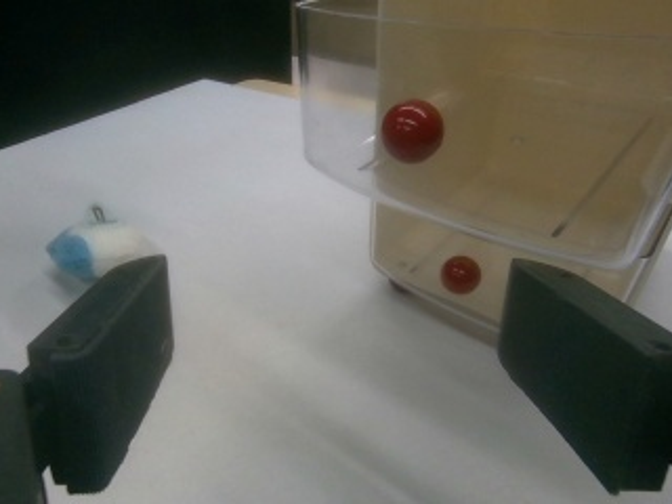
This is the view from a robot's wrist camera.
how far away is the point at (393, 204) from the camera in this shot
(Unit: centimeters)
Roughly 15.3 centimeters.

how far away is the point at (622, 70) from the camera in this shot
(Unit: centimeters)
Roughly 11.0 centimeters.

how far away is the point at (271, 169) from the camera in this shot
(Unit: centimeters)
Roughly 42.6 centimeters.

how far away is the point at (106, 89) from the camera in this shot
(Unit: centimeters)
Roughly 77.8 centimeters.

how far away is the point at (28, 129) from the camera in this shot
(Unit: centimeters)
Roughly 66.5 centimeters.

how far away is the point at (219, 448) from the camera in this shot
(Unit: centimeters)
Roughly 20.1 centimeters.

